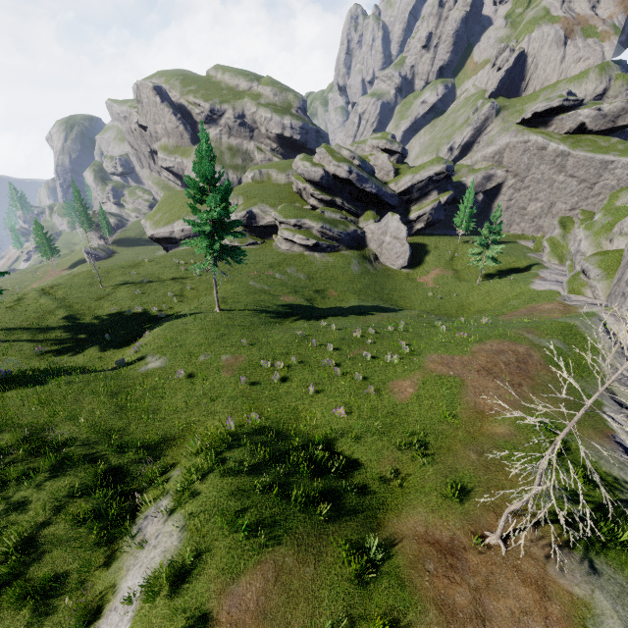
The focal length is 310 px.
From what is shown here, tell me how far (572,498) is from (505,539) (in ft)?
11.7

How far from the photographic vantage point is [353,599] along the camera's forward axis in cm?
854

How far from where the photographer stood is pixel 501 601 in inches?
337

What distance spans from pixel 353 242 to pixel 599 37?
72.4 meters

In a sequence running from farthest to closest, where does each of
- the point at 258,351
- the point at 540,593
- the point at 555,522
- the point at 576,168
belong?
the point at 576,168 → the point at 258,351 → the point at 555,522 → the point at 540,593

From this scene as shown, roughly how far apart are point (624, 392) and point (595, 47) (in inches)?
3429

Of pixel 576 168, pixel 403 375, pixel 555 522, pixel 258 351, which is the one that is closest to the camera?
pixel 555 522

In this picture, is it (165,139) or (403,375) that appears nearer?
(403,375)

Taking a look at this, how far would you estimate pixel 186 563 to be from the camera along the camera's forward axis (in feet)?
29.6

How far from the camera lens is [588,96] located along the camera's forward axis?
205 feet

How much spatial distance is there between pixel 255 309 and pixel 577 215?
56206mm

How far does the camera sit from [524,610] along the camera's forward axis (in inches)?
330

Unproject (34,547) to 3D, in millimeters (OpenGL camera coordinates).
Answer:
(-9669, -8071, -10875)

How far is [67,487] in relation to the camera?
12.6 m

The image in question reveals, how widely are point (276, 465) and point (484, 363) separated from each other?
14.4m

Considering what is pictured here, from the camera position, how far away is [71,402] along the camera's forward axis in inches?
674

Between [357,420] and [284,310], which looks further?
[284,310]

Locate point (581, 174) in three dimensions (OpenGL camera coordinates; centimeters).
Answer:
(4433, 2318, -5206)

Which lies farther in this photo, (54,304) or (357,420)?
(54,304)

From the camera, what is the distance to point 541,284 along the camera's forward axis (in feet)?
124

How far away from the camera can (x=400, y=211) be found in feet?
196

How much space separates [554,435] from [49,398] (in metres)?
25.9

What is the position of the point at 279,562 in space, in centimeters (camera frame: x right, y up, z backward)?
(-102, -729, -920)
